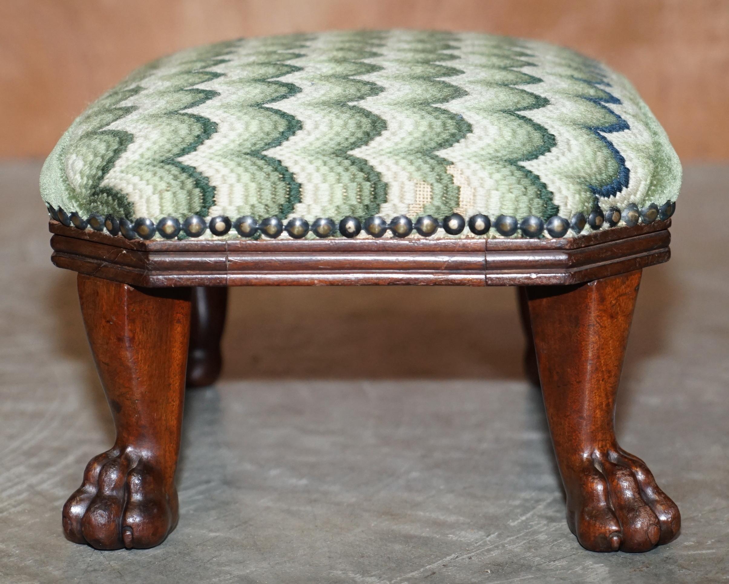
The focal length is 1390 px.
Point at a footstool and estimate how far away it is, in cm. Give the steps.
Location: (359, 219)
Endpoints: (53, 241), (670, 223)
Size in pixels = sqrt((670 - 53)^2 + (241 - 223)^2) = 617 px
Physical size: about 28.5 cm
Distance = focal length * physical size / size in pixels = 1390 * 28.5 / 617 = 64.2 cm
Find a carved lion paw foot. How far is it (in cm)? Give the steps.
Location: (120, 504)
Endpoints: (63, 517), (175, 490)
Size in pixels = sqrt((175 - 63)^2 + (517 - 490)^2) = 115 px
Physical size: about 5.7 cm
Distance = focal length * physical size / size in pixels = 1390 * 5.7 / 115 = 68.9 cm
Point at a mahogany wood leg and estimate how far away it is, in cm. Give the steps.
Location: (590, 412)
Endpoints: (571, 288), (623, 550)
Size in pixels = sqrt((623 - 571)^2 + (550 - 288)^2) = 267 px
Physical size: about 13.0 cm
Distance = focal length * physical size / size in pixels = 1390 * 13.0 / 267 = 67.7 cm
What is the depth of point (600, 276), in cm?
63.7
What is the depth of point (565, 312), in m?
0.66
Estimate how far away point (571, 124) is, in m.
0.64
